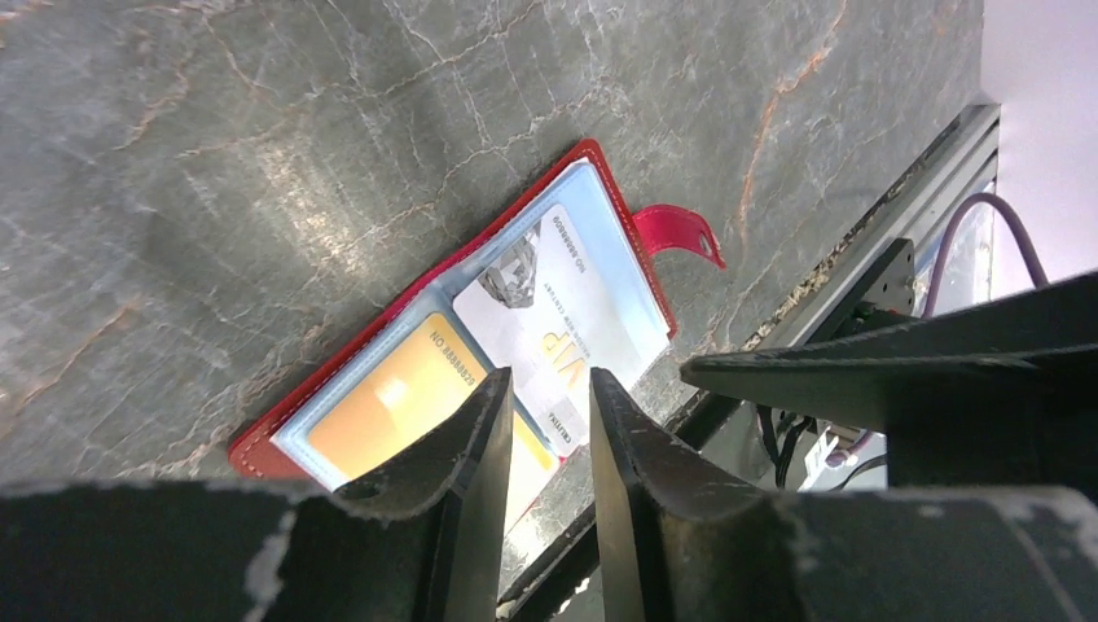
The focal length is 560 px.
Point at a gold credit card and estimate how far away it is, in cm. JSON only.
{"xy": [429, 375], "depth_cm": 17.9}
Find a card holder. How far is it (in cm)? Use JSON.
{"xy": [672, 227], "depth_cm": 24.4}
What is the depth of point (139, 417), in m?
0.14
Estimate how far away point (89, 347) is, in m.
0.13
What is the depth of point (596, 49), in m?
0.20
